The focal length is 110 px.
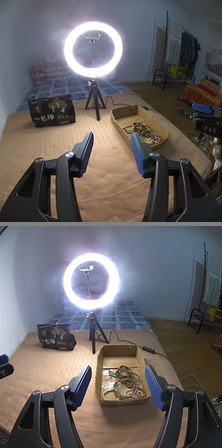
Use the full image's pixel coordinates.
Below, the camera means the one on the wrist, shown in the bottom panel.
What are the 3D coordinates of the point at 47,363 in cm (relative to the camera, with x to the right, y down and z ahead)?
(-32.1, 13.0, 44.9)

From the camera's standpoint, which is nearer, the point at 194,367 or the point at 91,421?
the point at 91,421

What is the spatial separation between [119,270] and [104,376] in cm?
157.0

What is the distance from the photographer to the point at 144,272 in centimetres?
139.0

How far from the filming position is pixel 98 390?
311 millimetres

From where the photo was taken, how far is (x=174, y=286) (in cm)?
144.3

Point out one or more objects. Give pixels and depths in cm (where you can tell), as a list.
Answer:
- lit ring light [91, 280]
- black printed bag [55, 337]: 52.3 cm
- small tripod [94, 335]: 51.9 cm
- shallow cardboard box [120, 350]: 48.0 cm

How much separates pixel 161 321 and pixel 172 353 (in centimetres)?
86.5

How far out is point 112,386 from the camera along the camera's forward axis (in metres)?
0.349

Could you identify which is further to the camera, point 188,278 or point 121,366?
point 188,278

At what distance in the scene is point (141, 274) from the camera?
4.621 feet

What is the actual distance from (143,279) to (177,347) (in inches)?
45.84

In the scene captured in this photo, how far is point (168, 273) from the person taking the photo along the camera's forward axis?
1.339 meters

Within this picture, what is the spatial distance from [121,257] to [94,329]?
143.9 centimetres

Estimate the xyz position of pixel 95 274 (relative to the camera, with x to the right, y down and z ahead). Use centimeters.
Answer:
(-23.4, -92.5, 134.5)

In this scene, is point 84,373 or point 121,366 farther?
point 121,366

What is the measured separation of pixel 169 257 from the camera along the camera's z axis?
1181mm

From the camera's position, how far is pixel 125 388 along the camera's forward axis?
0.339 metres
